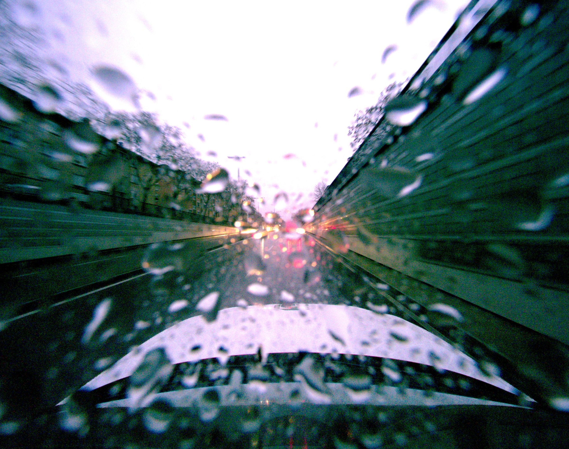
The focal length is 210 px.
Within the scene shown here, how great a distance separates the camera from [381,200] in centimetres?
665

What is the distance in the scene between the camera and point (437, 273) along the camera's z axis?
4.14m

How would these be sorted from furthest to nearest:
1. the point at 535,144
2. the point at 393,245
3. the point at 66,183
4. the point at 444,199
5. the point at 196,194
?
the point at 196,194
the point at 66,183
the point at 393,245
the point at 444,199
the point at 535,144

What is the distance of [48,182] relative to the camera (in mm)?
24503

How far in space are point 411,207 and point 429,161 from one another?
1100 millimetres

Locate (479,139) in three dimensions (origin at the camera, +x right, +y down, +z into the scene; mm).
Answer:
(2818, -1229, 3146)

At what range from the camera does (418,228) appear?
190 inches

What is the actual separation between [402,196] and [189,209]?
60606 millimetres

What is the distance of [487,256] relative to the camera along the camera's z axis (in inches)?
123

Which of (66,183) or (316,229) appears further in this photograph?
(66,183)

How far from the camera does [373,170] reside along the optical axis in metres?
7.16

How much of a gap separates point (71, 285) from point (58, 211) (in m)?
12.0

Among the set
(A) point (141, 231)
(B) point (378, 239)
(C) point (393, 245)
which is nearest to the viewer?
(C) point (393, 245)

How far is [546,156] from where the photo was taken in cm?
235

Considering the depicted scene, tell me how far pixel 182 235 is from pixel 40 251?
15.3 m

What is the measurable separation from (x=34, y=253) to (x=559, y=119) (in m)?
19.1

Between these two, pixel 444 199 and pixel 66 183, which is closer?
pixel 444 199

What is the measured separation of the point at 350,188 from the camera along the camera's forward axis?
32.7 feet

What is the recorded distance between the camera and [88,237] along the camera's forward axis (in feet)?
48.2

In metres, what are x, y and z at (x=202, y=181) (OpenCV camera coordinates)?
(-18.46, -8.90, 45.58)

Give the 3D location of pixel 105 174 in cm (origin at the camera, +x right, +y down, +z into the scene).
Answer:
(-2759, -729, 3212)

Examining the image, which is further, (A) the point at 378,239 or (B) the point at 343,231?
(B) the point at 343,231

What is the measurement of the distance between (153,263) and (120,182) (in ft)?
123
